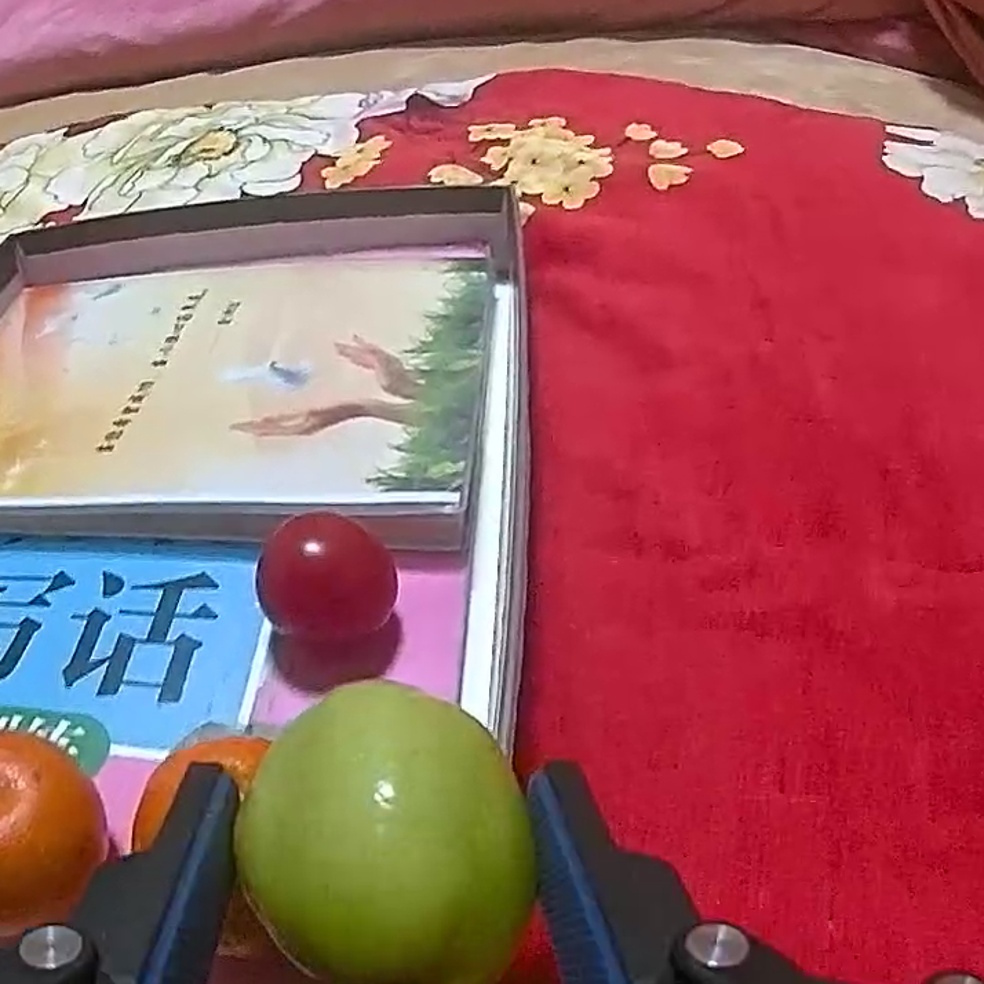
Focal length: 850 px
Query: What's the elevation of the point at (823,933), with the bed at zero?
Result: approx. 0 millimetres
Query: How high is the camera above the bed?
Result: approx. 161 millimetres
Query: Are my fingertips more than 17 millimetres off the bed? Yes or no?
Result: yes
